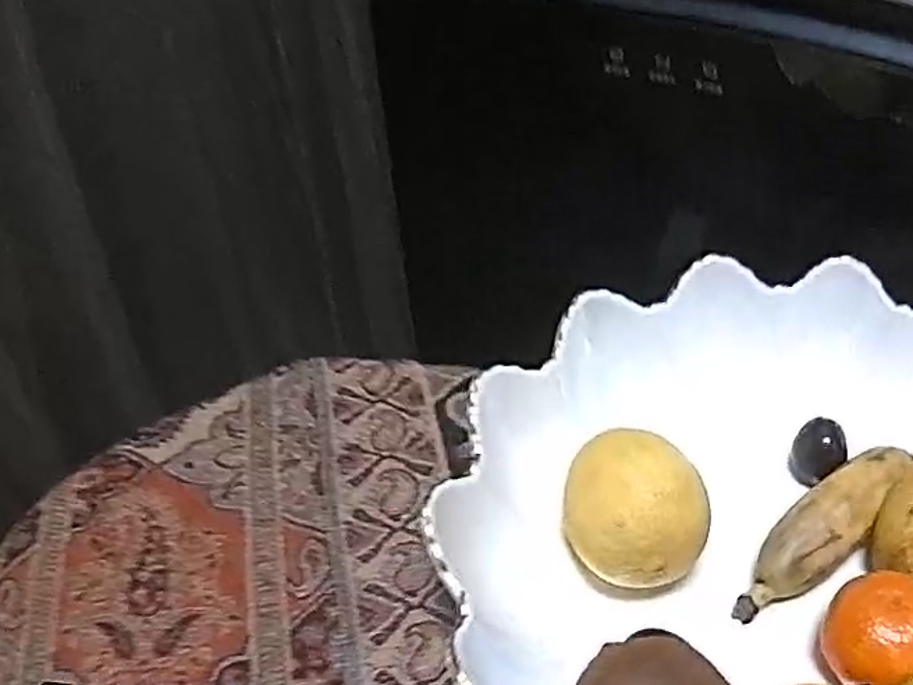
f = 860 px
- The small banana: which way does the yellow round fruit located at (639, 510) have to move to get there, right or left?
= right
- Hey, can you tell me if the yellow round fruit located at (639, 510) is wider than 100mm? Reply YES or NO.
= NO
